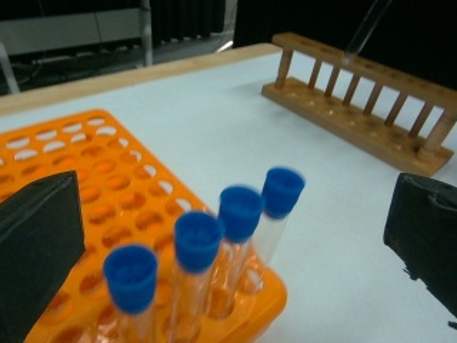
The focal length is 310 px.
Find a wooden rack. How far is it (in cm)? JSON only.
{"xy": [413, 153], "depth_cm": 34.2}
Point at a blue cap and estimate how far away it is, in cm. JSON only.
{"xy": [132, 263], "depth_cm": 9.7}
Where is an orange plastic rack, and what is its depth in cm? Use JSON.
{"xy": [136, 197], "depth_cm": 21.8}
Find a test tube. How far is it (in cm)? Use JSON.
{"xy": [199, 229], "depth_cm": 10.5}
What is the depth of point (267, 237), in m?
0.14
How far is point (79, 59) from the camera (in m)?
2.07
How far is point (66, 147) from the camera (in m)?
0.25
